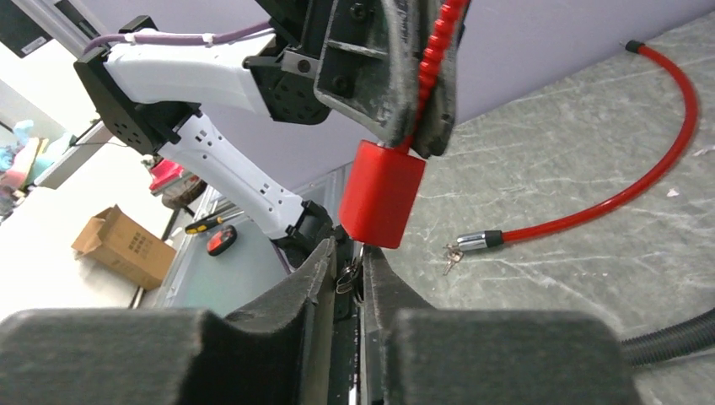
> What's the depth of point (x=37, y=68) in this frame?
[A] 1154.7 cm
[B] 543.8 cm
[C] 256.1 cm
C
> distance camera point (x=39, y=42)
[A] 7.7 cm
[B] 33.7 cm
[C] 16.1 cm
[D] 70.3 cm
D
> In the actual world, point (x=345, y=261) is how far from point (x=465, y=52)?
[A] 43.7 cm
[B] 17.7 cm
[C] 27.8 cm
A
